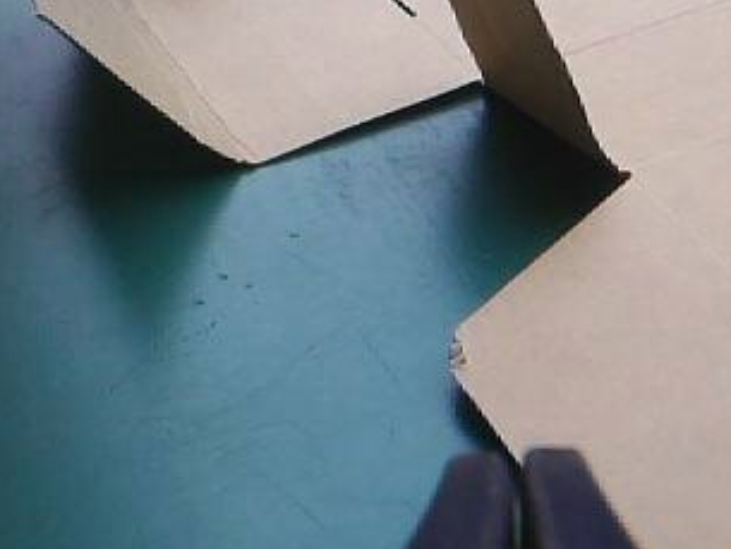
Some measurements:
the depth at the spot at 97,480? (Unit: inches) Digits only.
13.9
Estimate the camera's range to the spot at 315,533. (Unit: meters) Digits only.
0.330
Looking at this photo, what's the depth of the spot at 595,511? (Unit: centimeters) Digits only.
10.1
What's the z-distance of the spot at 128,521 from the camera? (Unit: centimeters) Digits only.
34.1
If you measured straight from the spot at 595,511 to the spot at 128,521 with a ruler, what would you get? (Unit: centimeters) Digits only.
25.8
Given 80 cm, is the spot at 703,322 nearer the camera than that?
yes
